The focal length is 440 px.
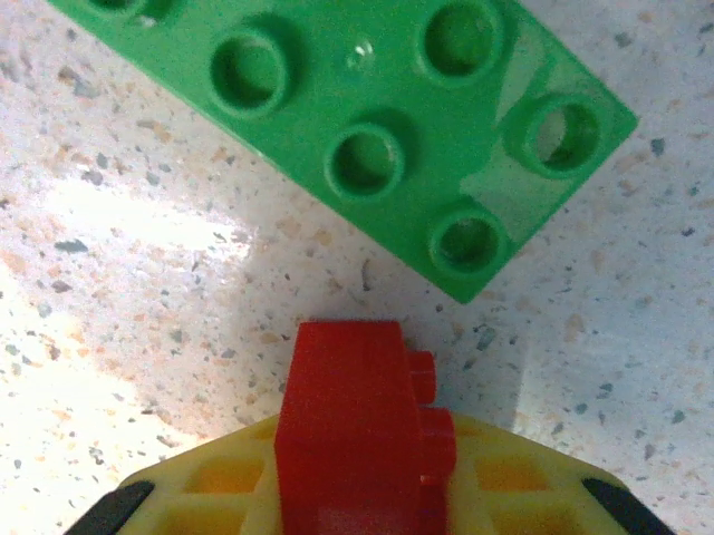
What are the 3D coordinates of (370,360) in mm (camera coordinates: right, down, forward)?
(2, 15, 72)

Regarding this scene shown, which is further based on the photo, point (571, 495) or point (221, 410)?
point (221, 410)

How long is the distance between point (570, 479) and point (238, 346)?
0.061m

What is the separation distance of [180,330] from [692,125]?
0.095 metres

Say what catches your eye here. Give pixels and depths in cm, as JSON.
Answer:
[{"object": "small red lego", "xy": [357, 436], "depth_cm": 5.8}, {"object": "green lego", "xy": [368, 124], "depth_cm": 5.2}]

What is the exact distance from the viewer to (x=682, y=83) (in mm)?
66

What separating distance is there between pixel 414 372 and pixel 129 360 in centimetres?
5.7

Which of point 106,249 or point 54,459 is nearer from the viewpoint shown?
point 106,249

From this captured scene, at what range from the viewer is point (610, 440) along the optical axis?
0.305 feet

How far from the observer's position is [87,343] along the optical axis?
0.086m

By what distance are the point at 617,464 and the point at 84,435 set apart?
0.118 m

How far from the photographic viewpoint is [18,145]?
0.234 ft

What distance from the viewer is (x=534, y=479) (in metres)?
0.068

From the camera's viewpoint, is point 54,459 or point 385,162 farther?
point 54,459

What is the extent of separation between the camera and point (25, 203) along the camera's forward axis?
75 millimetres

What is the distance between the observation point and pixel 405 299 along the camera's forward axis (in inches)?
3.19

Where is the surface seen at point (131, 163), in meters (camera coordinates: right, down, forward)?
(-0.038, -0.018, 0.072)

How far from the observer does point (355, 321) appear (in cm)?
8.3
